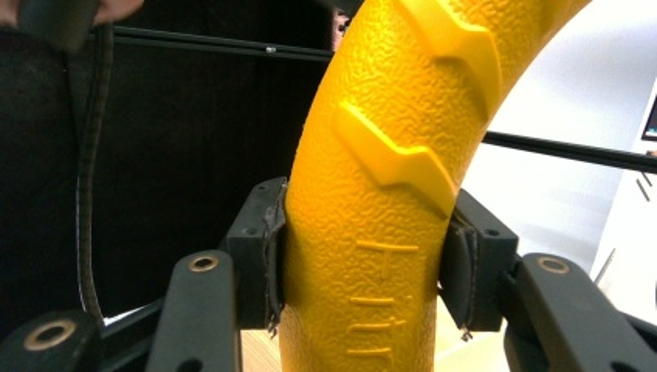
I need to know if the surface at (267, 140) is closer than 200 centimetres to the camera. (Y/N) Y
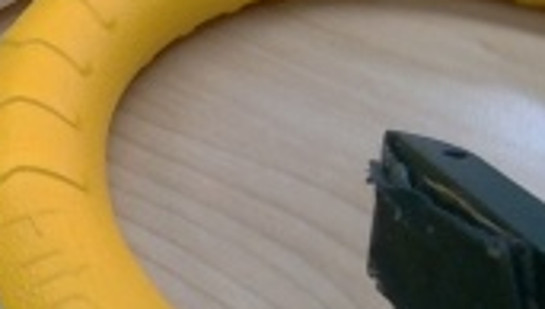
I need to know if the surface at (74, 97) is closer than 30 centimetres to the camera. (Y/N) Y
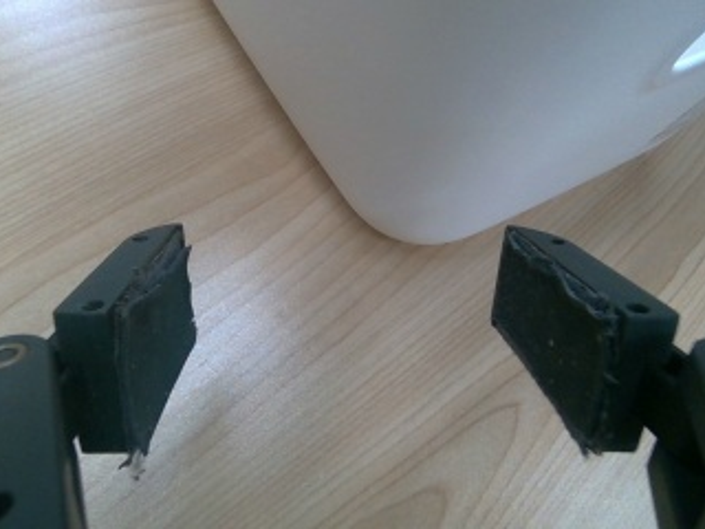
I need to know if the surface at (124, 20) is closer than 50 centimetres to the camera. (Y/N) Y
